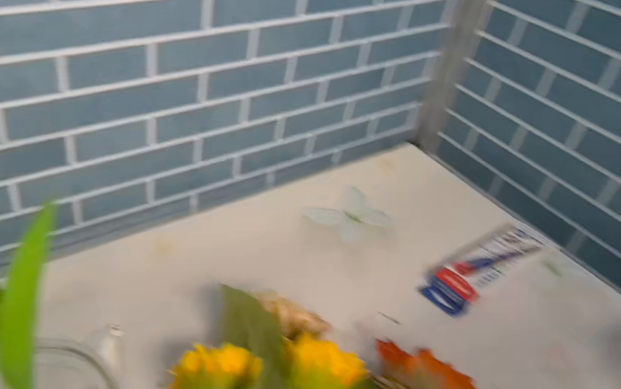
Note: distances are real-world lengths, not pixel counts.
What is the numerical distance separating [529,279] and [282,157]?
329 mm

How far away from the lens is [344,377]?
40.7 centimetres

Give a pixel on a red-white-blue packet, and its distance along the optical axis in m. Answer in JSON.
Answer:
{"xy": [481, 270], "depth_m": 0.614}

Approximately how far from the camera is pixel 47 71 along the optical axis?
0.411 metres

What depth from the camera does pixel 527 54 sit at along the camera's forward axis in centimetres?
71.9

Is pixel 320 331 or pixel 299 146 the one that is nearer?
pixel 320 331

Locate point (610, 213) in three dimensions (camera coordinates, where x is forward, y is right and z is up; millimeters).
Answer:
(702, 368, -19)

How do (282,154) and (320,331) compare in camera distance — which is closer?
(320,331)

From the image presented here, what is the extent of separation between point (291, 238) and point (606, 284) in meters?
0.424

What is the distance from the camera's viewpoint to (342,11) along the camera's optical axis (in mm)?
605

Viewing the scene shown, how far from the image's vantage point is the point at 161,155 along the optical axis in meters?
0.554

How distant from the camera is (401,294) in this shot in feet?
1.871

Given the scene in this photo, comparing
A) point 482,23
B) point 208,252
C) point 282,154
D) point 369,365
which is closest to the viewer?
point 369,365

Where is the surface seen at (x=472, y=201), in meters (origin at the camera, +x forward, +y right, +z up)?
(0.728, 0.213, -0.007)

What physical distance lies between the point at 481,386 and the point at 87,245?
41.8cm

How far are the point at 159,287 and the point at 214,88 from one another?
21.6cm

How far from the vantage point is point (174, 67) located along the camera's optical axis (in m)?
0.496

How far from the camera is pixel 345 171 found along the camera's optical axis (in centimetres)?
72.4
